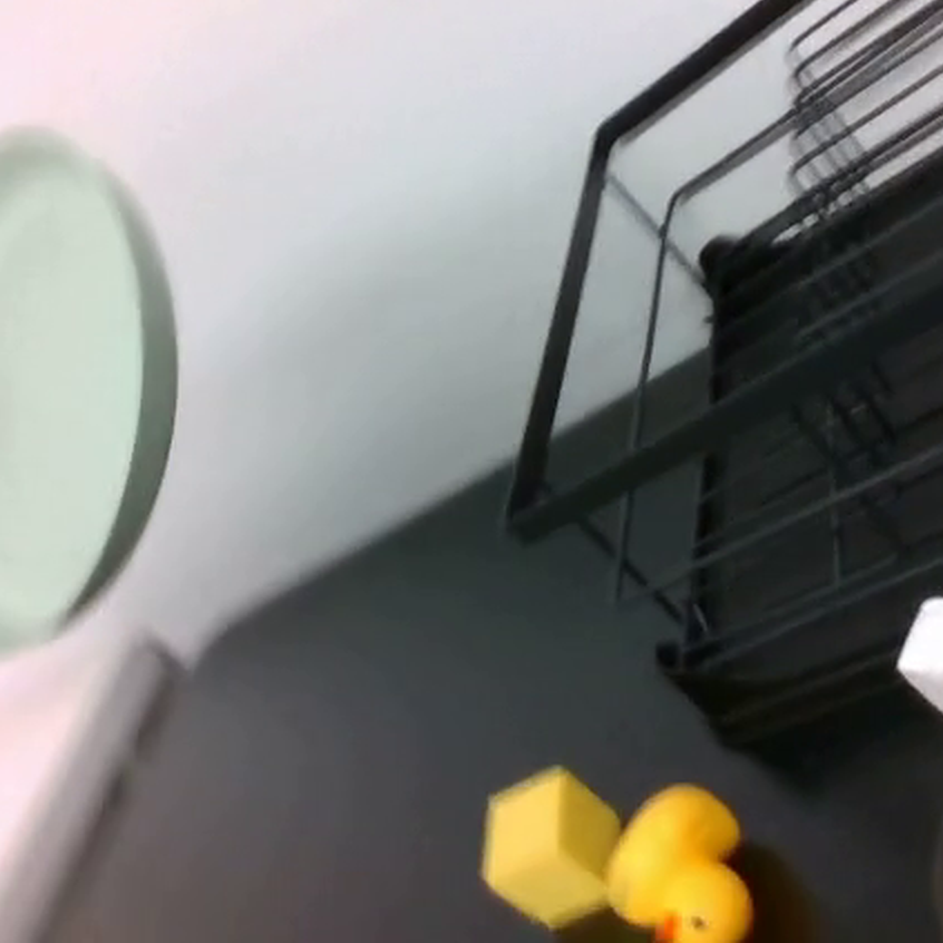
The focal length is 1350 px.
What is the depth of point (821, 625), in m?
0.48
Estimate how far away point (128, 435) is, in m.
0.41
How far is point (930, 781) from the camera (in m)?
0.41
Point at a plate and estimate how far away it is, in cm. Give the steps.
Location: (30, 351)
Endpoints: (22, 646), (32, 131)
Apparent size = √((32 - 22)² + (646 - 131)²) = 515 px
Physical size ≈ 17.7 cm
Depth = focal length · physical size / apparent size = 1350 · 17.7 / 515 = 46.4 cm
